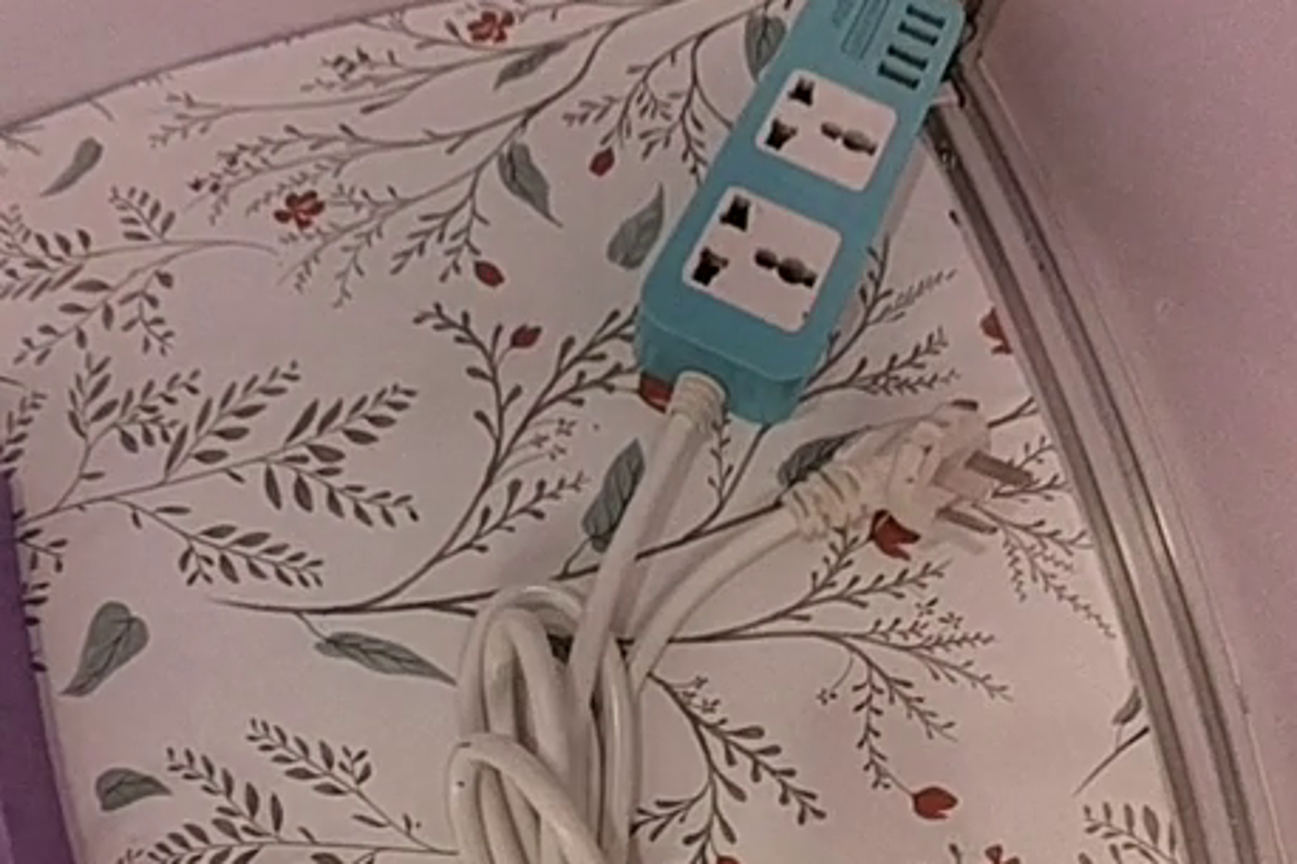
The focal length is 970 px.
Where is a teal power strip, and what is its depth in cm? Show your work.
Pixel: (751, 284)
Opposite edges: (723, 150), (881, 226)
Apparent size = sqrt((881 - 723)^2 + (226 - 150)^2) = 175 px
Actual size: about 4.8 cm
Distance from the camera = focal length * actual size / apparent size = 970 * 4.8 / 175 = 26.6 cm
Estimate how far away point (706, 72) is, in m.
0.302
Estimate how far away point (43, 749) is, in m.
0.224
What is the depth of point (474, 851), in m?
0.210
